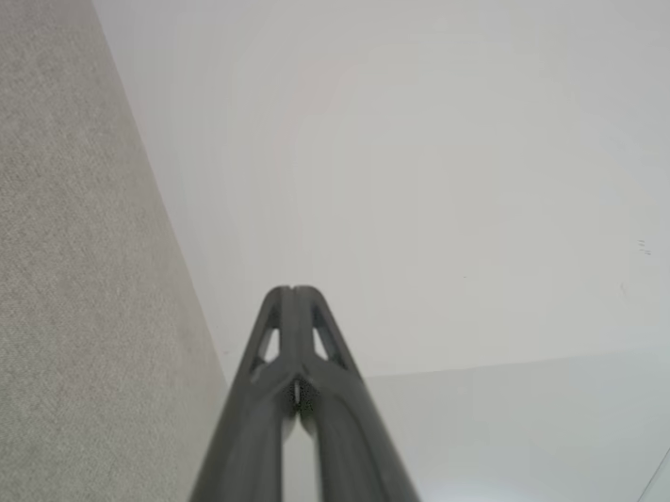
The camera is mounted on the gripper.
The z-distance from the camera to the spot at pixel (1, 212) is 7.4 inches.
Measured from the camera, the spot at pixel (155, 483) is 12.2 inches away.
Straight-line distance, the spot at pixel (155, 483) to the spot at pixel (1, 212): 8.5 inches.
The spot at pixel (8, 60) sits 7.8 inches from the camera.
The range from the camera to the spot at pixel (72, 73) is 10.0 inches.
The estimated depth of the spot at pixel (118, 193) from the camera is 11.5 inches.
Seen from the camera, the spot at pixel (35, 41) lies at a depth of 8.7 inches.
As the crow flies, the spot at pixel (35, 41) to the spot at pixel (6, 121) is 2.2 inches.
